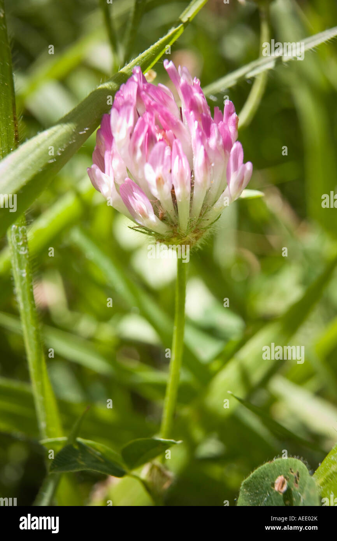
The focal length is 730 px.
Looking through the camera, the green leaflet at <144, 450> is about 4.4 inches away.
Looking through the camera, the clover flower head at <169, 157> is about 3.9 inches away.
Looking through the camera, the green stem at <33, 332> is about 4.5 inches away.
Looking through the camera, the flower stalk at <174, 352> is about 4.5 inches away.
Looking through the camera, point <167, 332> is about 6.1 inches away.
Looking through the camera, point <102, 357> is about 6.3 inches away.
